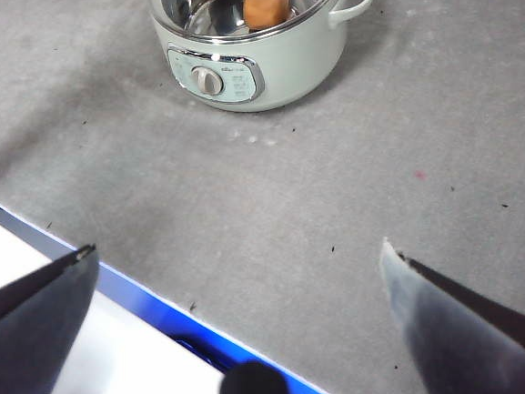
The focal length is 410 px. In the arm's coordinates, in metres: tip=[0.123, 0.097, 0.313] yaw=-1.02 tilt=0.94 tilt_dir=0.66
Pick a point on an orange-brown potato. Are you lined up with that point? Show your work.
Orange-brown potato: pixel (267, 0)
Spot straight below the gripper: (290, 372)
Offset right in the picture: about -0.004 m
Offset up in the picture: about 0.404 m
Picture right, in the arm's axes = (cos(yaw), sin(yaw)) = (cos(-1.02), sin(-1.02)) = (0.523, -0.852)
Picture up, in the arm's axes = (-sin(yaw), cos(yaw)) = (0.852, 0.523)
Move = offset right * picture right + offset up * picture up = -0.004 * (0.523, -0.852) + 0.404 * (0.852, 0.523) = (0.342, 0.215) m
New position = tip + move = (0.123, 0.097) + (0.342, 0.215) = (0.465, 0.312) m
Distance to move = sqrt(0.342^2 + 0.215^2) = 0.404 m
Lined up (within 0.02 m)? 0.404 >= 0.02, so no
